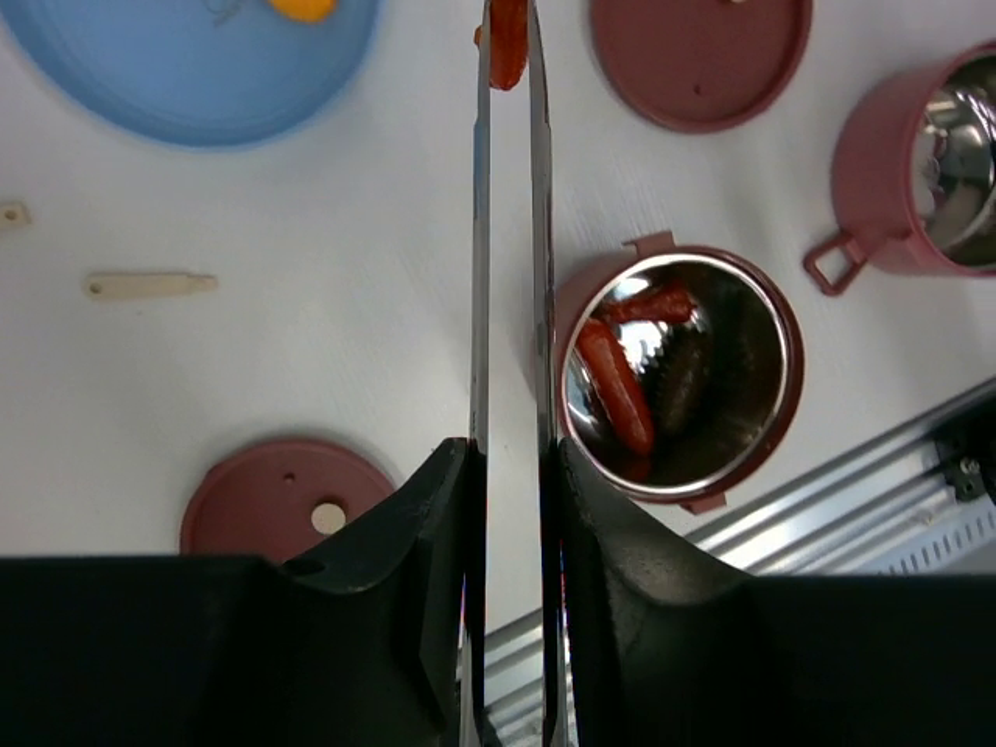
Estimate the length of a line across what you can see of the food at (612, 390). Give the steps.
True span ≈ 2.7 cm
Edge pixels: (598, 397), (636, 379)
Apparent span = sqrt((636 - 598)^2 + (397 - 379)^2) = 42 px
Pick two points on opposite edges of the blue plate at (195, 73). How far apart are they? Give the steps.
True span ≈ 15.6 cm
Edge pixels: (47, 73), (354, 73)
Apparent span = 354 - 47 = 307 px
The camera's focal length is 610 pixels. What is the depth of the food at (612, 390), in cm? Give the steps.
Distance from the camera = focal length * true span / apparent span = 610 * 2.7 / 42 = 39.2 cm
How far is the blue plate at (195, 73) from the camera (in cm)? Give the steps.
Distance from the camera = focal length * true span / apparent span = 610 * 15.6 / 307 = 31.0 cm
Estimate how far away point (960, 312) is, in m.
0.465
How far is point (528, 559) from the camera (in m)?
0.437
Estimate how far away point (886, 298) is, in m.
0.451
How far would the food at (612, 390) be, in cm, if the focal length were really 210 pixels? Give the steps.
Distance from the camera = focal length * true span / apparent span = 210 * 2.7 / 42 = 13.5 cm
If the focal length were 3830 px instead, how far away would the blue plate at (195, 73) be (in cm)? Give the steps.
Distance from the camera = focal length * true span / apparent span = 3830 * 15.6 / 307 = 194.6 cm
